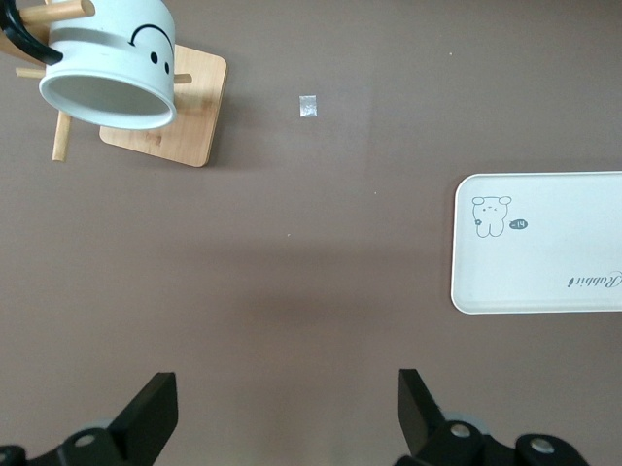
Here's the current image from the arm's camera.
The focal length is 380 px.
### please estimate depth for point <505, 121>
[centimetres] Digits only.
54.8

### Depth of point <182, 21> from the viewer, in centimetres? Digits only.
53.0

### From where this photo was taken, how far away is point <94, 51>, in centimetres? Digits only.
25.7

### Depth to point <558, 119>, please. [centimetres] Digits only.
54.7

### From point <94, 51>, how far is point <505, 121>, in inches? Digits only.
20.6

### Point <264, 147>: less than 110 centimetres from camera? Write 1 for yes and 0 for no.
1

